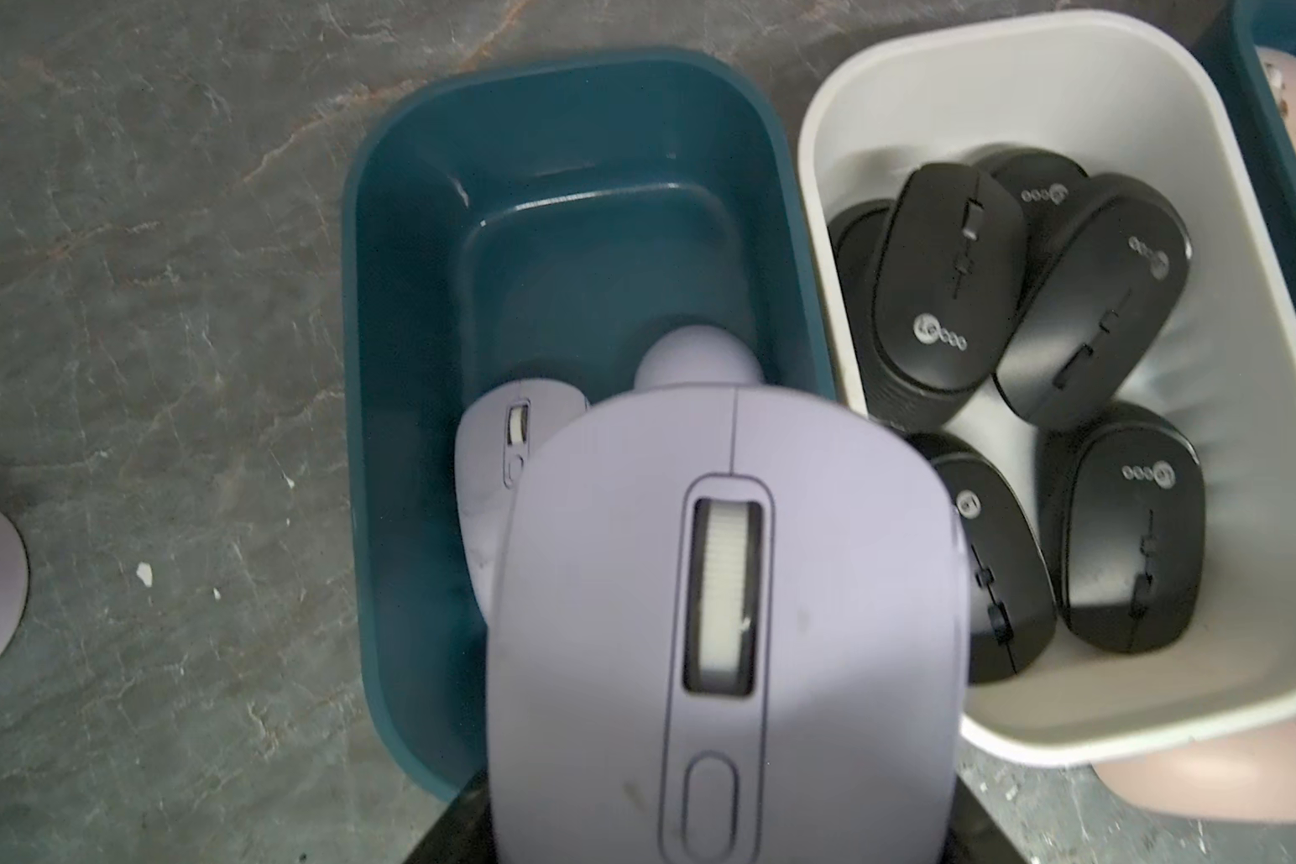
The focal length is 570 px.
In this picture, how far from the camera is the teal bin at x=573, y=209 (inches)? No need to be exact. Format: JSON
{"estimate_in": 11}
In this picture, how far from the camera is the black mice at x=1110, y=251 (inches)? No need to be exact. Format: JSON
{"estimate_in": 8}
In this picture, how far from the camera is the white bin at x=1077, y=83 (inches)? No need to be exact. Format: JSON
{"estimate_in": 9}
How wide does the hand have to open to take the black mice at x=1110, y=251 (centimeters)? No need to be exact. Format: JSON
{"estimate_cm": 6}
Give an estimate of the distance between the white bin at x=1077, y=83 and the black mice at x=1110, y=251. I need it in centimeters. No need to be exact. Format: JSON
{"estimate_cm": 8}
